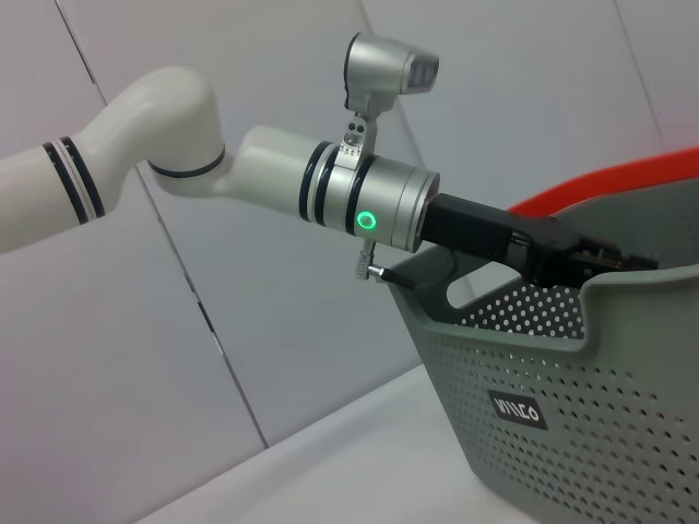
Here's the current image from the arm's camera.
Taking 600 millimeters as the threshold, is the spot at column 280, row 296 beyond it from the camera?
Yep.

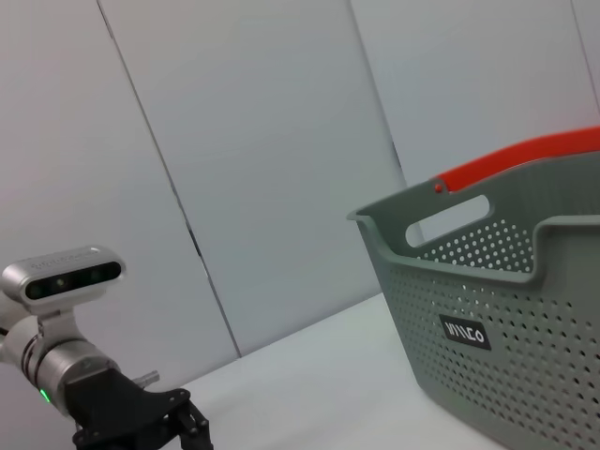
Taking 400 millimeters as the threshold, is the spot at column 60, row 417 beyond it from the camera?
Yep.

